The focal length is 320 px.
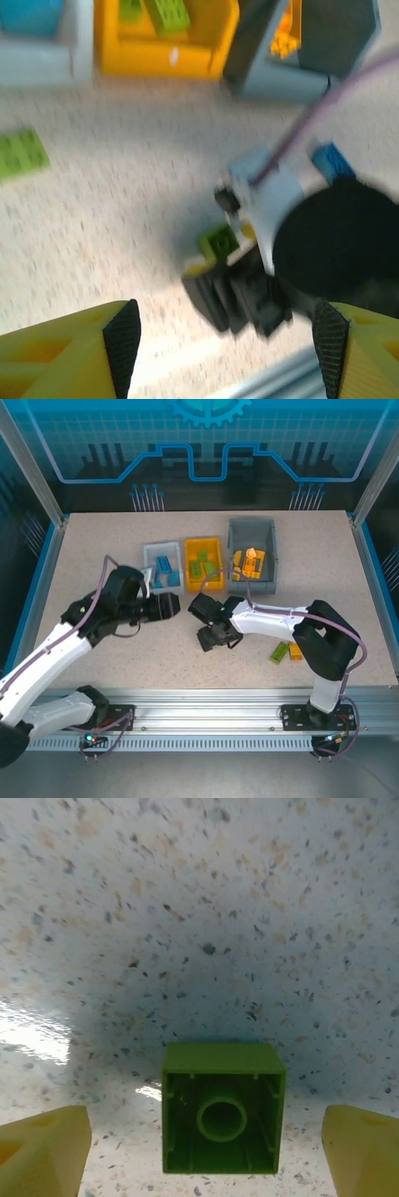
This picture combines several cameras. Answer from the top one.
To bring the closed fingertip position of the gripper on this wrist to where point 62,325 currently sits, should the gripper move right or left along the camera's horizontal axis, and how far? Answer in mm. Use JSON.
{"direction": "left", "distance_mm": 39}

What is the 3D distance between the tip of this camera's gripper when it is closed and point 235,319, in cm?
16.3

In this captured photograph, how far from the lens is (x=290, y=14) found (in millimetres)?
377

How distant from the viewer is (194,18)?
13.41 inches

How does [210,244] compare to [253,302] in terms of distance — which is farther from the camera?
[210,244]

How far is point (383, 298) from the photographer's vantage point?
0.11m

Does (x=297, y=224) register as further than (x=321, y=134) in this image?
No

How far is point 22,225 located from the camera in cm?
25.9

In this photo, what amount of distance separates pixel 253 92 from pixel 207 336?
0.26 meters

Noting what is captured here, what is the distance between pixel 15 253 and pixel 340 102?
46.1 centimetres

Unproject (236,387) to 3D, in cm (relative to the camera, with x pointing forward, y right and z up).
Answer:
(33.5, 3.9, -19.6)

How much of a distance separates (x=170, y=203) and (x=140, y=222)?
1.42 inches

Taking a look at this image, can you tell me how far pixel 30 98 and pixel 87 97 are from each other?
0.146 ft

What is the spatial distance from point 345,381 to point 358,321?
0.01m

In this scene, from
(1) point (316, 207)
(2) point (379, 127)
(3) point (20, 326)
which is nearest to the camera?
(1) point (316, 207)

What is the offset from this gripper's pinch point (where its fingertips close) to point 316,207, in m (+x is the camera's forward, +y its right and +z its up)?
(0.049, 0.045, 0.031)

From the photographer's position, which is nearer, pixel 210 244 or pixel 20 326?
pixel 20 326

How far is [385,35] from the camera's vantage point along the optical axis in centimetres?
57.3

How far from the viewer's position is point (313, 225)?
0.14 metres

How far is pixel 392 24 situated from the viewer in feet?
1.94

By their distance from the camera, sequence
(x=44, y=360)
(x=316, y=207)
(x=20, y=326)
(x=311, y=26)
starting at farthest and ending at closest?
1. (x=311, y=26)
2. (x=20, y=326)
3. (x=316, y=207)
4. (x=44, y=360)

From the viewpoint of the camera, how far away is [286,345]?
0.37 meters

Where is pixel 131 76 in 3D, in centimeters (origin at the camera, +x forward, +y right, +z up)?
(31.7, -6.5, 11.9)

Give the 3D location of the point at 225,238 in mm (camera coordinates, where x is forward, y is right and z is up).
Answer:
(322, 26, -38)

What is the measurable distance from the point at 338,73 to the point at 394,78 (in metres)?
0.27

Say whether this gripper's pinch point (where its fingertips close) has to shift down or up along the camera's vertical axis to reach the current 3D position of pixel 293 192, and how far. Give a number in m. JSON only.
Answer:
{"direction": "up", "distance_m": 0.039}

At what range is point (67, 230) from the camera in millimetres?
274
